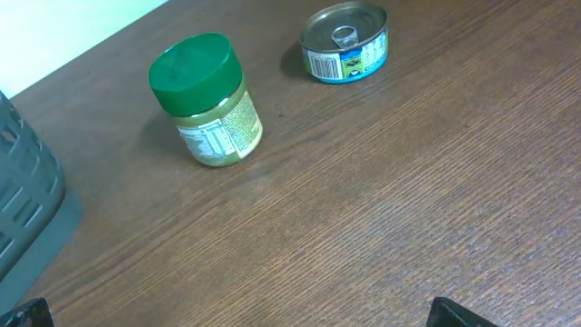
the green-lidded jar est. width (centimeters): 5.7
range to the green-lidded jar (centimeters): 24.0
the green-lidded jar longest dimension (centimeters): 10.1
